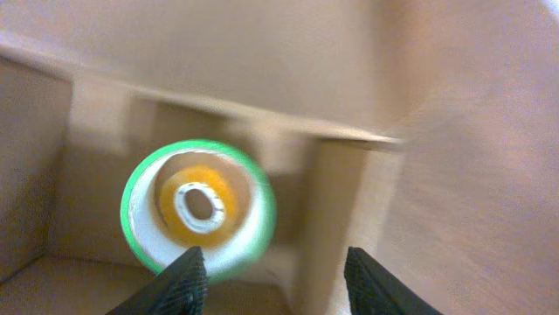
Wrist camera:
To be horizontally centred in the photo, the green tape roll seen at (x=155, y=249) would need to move right.
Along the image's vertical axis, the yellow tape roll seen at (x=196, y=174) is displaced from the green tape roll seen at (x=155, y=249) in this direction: up.
